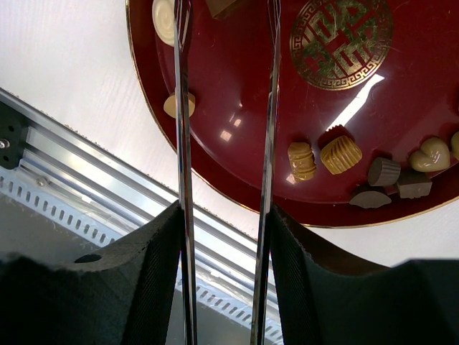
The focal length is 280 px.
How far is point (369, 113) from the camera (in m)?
0.22
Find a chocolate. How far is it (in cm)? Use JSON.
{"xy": [384, 170], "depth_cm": 22.1}
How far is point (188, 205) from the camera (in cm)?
14.3
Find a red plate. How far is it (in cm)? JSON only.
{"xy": [378, 73], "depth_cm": 20.5}
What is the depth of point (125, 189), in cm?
30.1
